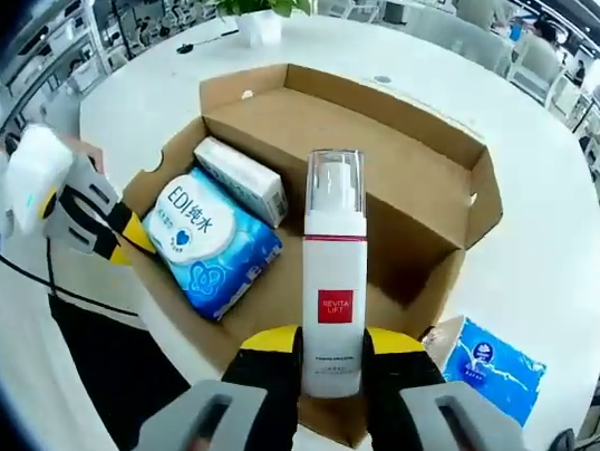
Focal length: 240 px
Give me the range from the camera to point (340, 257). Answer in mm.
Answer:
97 mm
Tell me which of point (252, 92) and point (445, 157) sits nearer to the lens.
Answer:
point (445, 157)
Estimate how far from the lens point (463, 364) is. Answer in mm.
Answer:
118 mm
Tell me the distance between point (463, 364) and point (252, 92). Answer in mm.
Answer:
373 mm
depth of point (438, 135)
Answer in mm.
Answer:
230 mm
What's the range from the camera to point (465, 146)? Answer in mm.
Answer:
215 mm
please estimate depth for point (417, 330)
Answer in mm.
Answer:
128 mm
